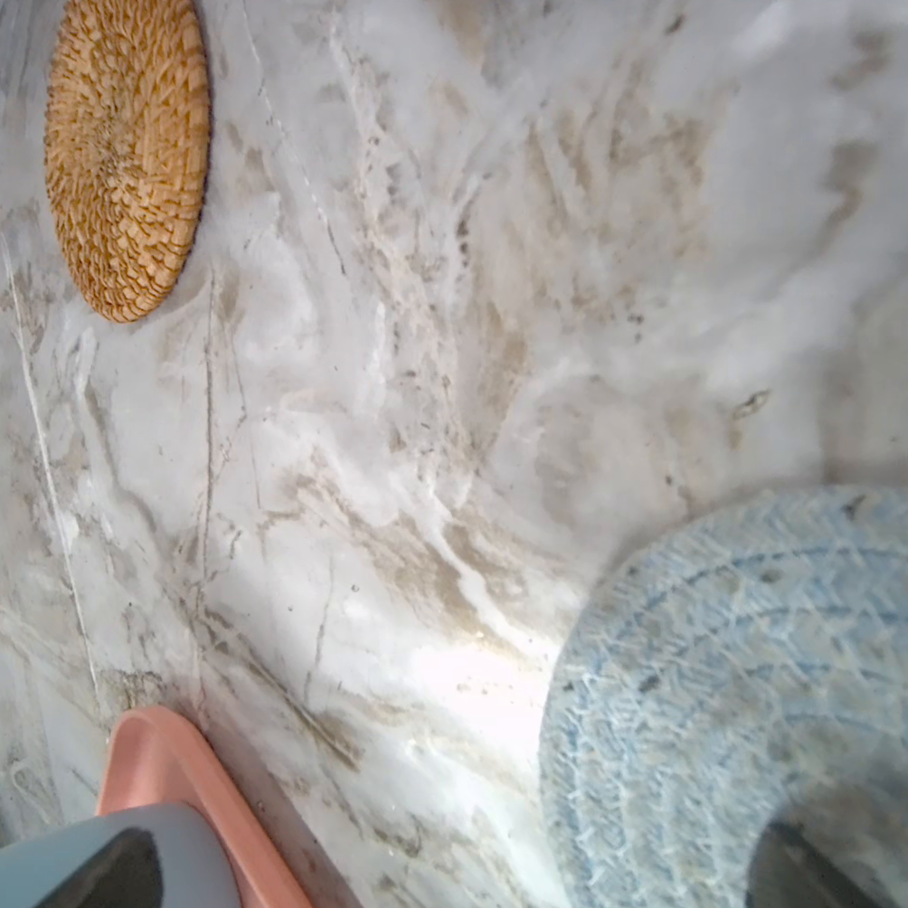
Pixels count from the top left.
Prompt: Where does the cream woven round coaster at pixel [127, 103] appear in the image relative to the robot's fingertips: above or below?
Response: Above.

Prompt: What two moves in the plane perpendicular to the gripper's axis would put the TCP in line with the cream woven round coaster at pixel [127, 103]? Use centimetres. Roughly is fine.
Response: 10 to the left, then 11 up

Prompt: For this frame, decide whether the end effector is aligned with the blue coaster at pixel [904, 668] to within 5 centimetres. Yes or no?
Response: No.

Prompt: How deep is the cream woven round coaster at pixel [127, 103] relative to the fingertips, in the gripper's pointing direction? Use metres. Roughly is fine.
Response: 0.16

